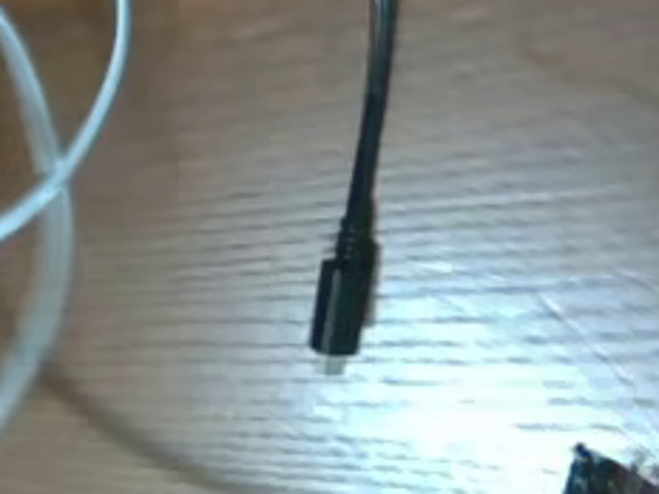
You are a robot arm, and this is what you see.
What's the z-distance of the point at 112,393 from the camera? Roughly is fine.
10 inches
How far off is the point at 450,80 from whoever took this picture? Roughly is fine.
8 inches
How far away does the point at 265,407 sit from the point where this was shot? Roughly is fine.
9 inches
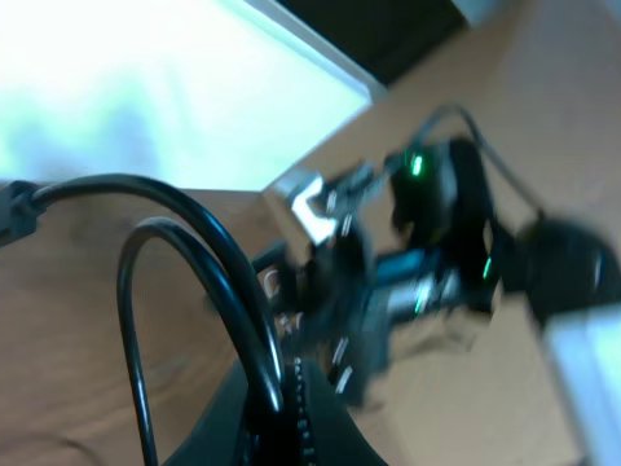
What's the z-distance of the point at 510,25 from the camera? Roughly is fine.
33 inches
How far off is the point at 167,73 from whoever took this picture? Roughly is fine.
21 inches
How far away does the point at 236,370 sit from the point where this was shot? Roughly is fine.
3 inches
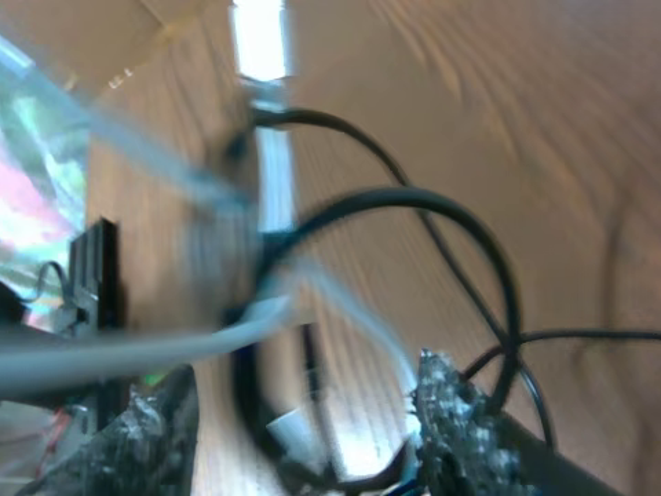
What's the z-distance of the point at 113,408 from the camera? Roughly is fine.
14 inches
How far off is the point at 61,152 from whoever took this picture? Roughly is fine.
33 inches
How far away does the point at 478,132 sit from the point where this was shot? Roughly is fine.
13 inches
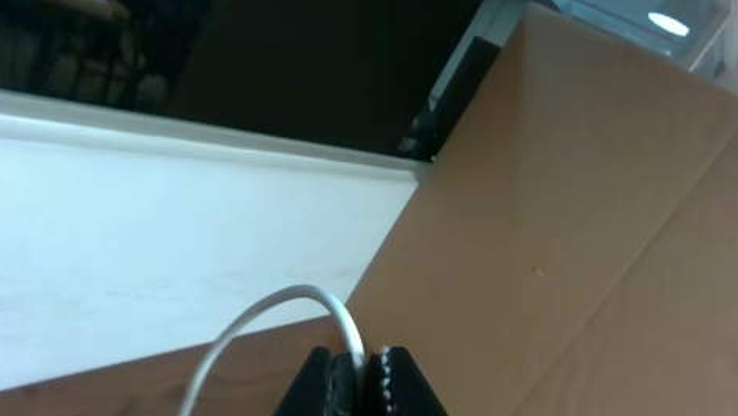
What's the z-distance of the point at 533,136 from the camera? Roughly is fine.
37 inches
How far off is the point at 737,5 from whoever took this picture? Roughly is fine.
82 inches
How far away does the point at 67,63 sit from the point where this was shot? Roughly is fine.
20 inches
